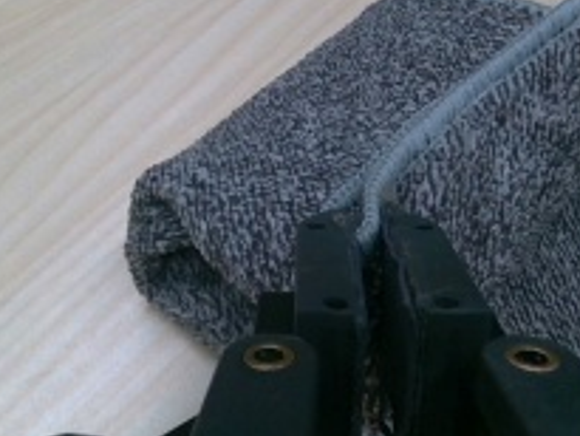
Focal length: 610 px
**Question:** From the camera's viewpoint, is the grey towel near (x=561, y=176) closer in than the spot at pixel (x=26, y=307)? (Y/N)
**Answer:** Y

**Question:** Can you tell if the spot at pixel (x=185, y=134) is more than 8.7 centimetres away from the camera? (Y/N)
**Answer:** Y

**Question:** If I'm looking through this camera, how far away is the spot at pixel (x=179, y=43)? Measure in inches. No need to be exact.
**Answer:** 9 inches

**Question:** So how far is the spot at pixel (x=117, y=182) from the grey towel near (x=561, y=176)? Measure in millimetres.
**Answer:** 134 millimetres

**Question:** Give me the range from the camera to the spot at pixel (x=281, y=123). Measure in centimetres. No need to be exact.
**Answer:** 16 centimetres

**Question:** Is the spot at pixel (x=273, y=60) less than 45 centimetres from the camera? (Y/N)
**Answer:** Y

